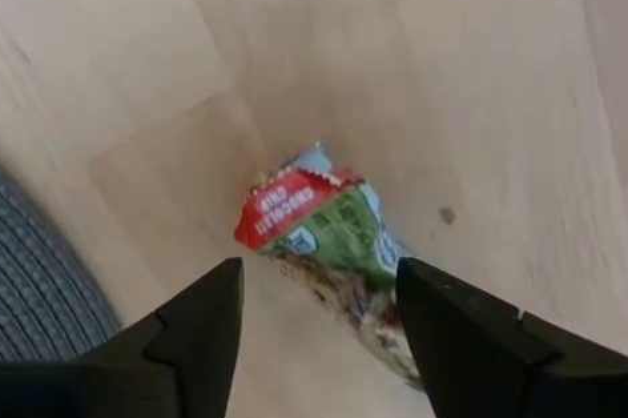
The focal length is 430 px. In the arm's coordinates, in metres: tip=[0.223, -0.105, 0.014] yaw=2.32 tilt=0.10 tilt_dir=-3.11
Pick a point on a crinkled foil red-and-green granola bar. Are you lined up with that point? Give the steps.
Crinkled foil red-and-green granola bar: pixel (334, 254)
Going straight down, the gripper lands at: (321, 274)
Error right in the image ≈ 0.003 m
Error up in the image ≈ 0.006 m
Image right, in the arm's axes = (cos(yaw), sin(yaw)) = (cos(2.32), sin(2.32)) = (-0.681, 0.732)
Image up, in the arm's axes = (-sin(yaw), cos(yaw)) = (-0.732, -0.681)
Move = error right × image right + error up × image up = 0.003 × (-0.681, 0.732) + 0.006 × (-0.732, -0.681) = (-0.006, -0.002) m
New position = tip + move = (0.223, -0.105) + (-0.006, -0.002) = (0.217, -0.107) m
Distance to move = √((-0.006)² + (-0.002)²) = 0.006 m
Lined up (within 0.02 m)? 0.006 < 0.02, so yes
